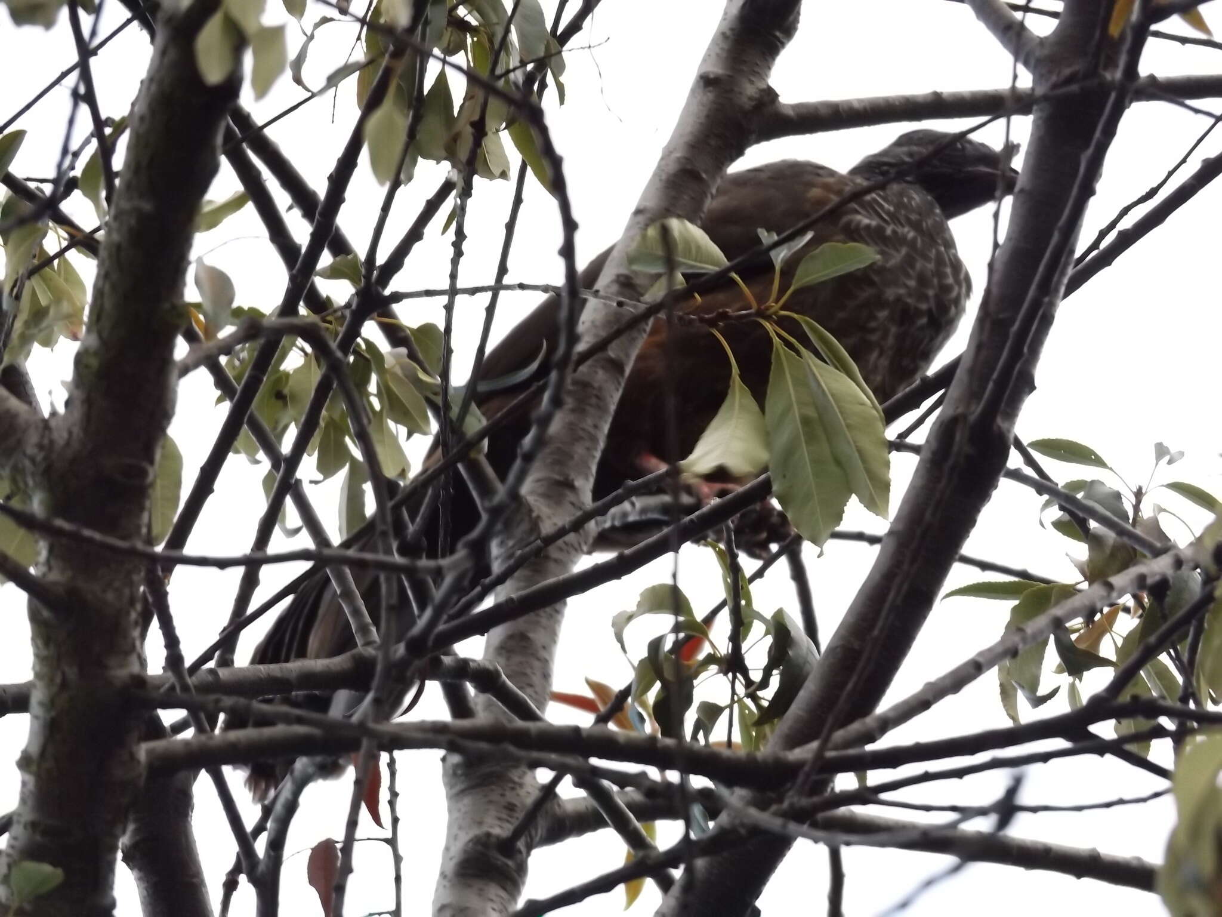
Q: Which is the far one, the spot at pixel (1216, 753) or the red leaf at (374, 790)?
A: red leaf at (374, 790)
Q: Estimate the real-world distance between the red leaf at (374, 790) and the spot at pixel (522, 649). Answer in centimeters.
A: 9.7
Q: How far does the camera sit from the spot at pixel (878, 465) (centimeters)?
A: 81.7
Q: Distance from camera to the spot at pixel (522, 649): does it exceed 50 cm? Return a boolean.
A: true
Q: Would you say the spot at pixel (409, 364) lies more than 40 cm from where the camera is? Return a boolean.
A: true
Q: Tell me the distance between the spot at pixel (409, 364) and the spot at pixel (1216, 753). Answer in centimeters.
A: 39.1
